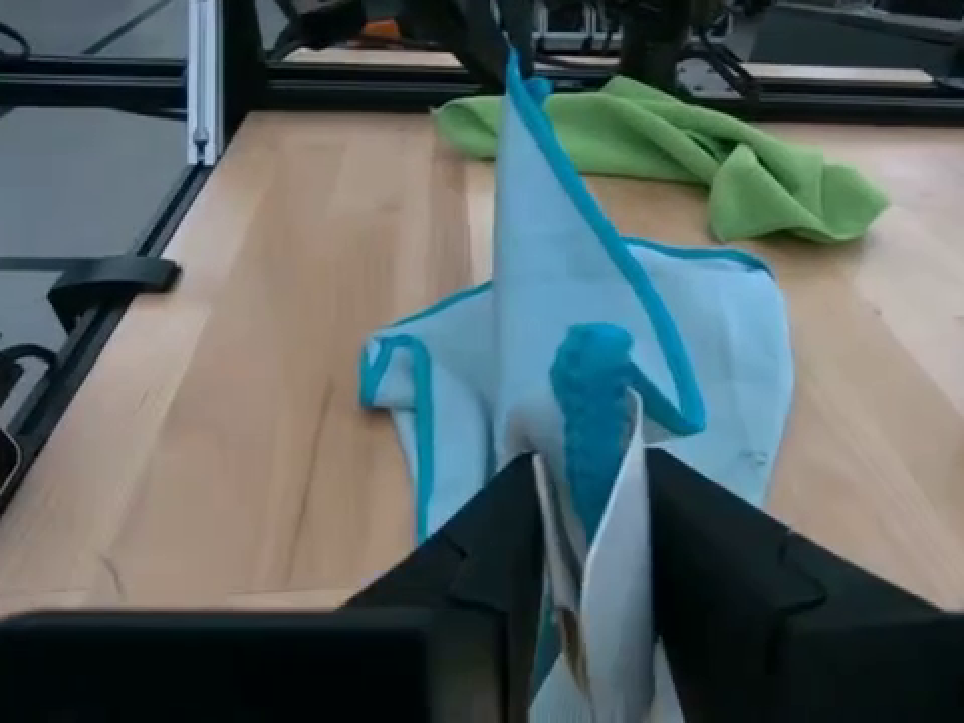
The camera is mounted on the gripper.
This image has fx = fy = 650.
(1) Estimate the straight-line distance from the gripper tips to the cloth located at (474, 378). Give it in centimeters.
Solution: Roughly 20.6 centimeters
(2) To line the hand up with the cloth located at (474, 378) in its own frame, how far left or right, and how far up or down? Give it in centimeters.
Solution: Left: 3.5 centimeters, down: 6.0 centimeters
